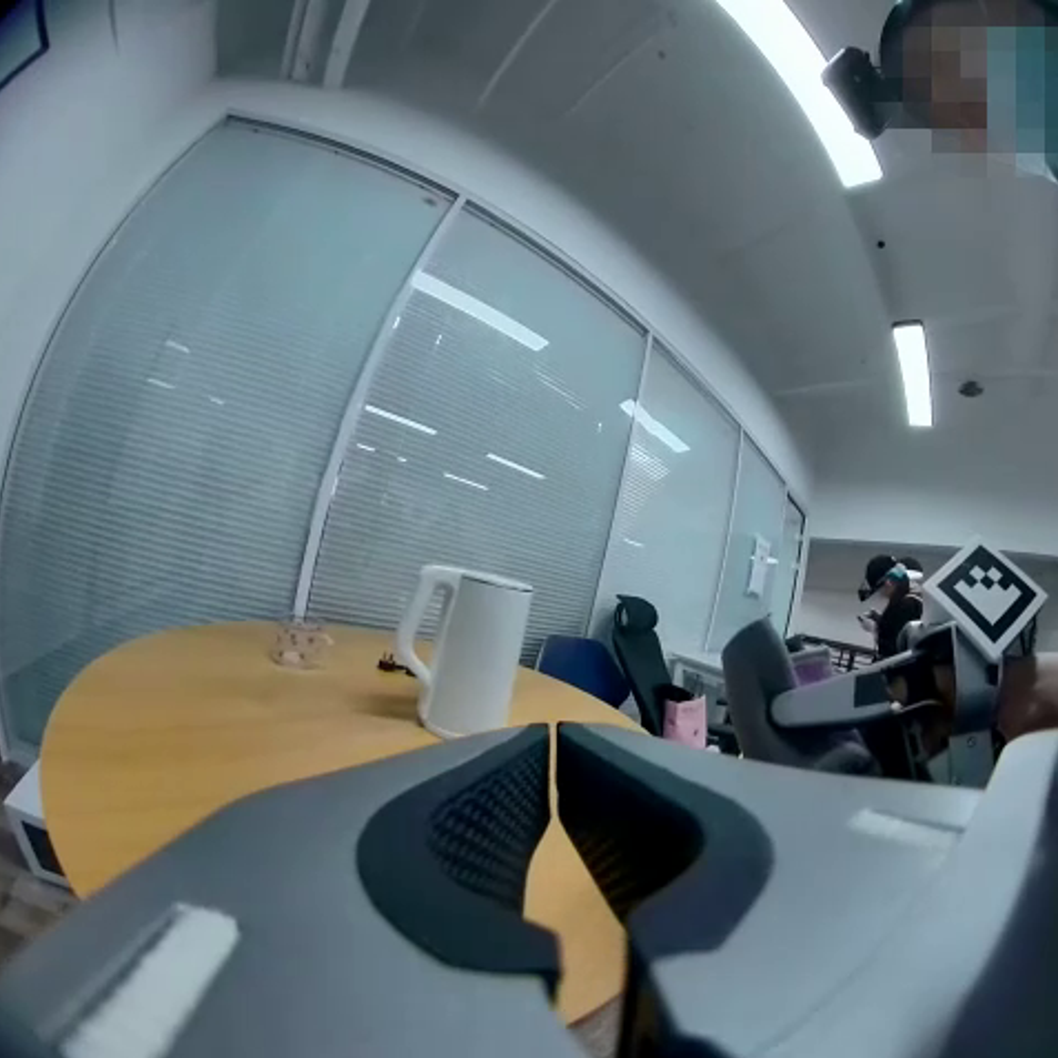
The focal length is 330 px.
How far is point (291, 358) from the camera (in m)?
0.700
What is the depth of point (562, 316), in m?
1.228
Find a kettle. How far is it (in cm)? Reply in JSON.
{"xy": [462, 648], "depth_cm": 47.0}
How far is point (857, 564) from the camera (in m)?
3.316
